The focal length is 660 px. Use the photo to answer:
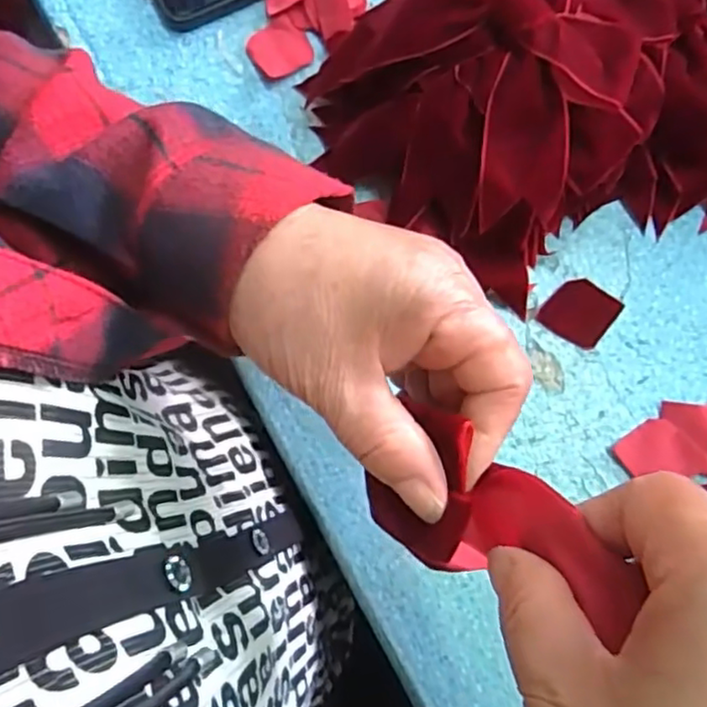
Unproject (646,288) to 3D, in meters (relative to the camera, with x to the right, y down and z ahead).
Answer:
(0.159, -0.035, 0.361)

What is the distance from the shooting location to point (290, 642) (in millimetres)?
302

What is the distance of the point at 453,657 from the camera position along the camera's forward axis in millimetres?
325

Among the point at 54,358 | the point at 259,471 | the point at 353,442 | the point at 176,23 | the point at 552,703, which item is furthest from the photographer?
the point at 176,23

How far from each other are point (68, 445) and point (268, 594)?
122mm

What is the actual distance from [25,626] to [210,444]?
16.4 centimetres

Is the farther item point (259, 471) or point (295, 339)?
point (259, 471)

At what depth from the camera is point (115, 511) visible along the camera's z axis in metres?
0.215

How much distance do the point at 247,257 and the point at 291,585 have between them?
181mm

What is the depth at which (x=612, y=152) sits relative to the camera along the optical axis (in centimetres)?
31.5

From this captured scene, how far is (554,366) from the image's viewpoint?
35.1cm

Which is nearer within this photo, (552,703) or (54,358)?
(552,703)

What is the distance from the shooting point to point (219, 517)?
0.290 metres

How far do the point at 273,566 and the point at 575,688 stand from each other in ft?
0.598

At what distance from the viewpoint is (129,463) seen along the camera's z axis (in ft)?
0.782

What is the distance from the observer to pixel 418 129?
337 millimetres

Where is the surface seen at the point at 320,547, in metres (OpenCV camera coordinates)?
(-0.019, 0.113, 0.386)

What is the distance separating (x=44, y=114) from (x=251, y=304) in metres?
0.092

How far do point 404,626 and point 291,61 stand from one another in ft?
1.029

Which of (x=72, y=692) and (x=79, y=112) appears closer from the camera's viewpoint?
(x=72, y=692)

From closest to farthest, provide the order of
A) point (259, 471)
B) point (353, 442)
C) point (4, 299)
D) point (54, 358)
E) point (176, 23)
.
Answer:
point (4, 299)
point (54, 358)
point (353, 442)
point (259, 471)
point (176, 23)

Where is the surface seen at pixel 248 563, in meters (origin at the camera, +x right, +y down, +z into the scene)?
(-0.045, 0.090, 0.283)

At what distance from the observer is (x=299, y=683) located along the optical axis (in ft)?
1.011
